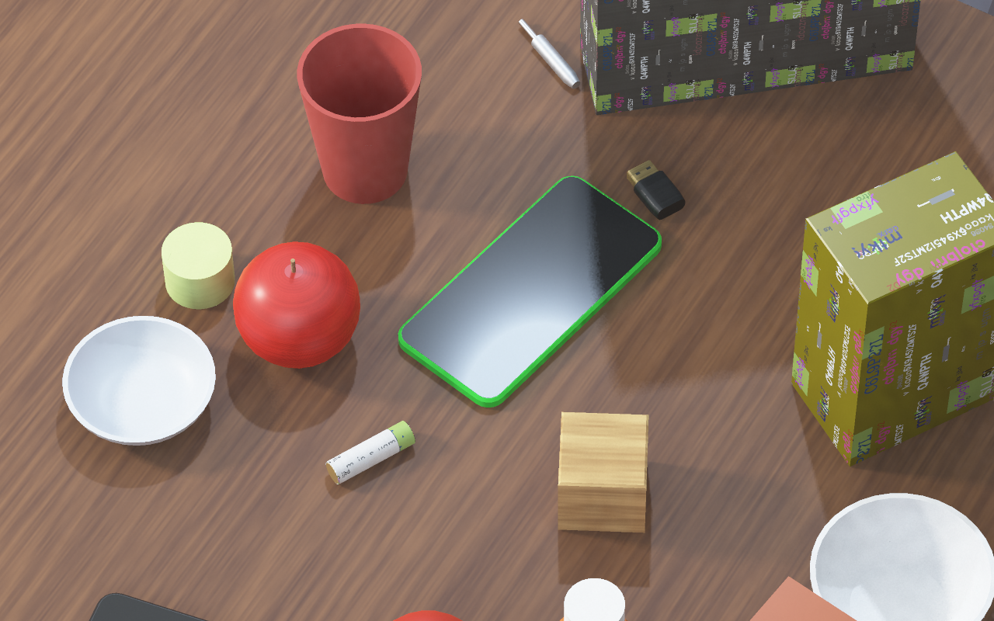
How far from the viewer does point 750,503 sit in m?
2.246

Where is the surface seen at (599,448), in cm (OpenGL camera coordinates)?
(5.5, -7.5, -221.1)

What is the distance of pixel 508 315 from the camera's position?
2.310 m

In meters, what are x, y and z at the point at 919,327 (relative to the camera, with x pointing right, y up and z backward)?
(0.225, -0.009, -2.177)

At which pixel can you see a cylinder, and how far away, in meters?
(198, 265), 2.306 meters

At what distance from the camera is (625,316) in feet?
7.607

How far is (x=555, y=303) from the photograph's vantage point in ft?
7.593

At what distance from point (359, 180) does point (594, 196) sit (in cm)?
13.6

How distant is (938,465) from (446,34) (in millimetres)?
412

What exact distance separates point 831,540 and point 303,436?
0.992 feet

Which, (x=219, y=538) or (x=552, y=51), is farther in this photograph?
(x=552, y=51)

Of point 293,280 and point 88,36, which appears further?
point 88,36

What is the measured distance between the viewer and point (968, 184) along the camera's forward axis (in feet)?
7.130

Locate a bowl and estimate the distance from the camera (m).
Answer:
(139, 379), 2.292 m

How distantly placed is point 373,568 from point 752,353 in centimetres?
25.4

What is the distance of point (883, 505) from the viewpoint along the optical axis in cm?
220.4

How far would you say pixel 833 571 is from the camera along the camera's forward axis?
7.224ft

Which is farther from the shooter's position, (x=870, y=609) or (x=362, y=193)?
(x=362, y=193)

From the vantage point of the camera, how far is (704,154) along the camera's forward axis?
2.384 m
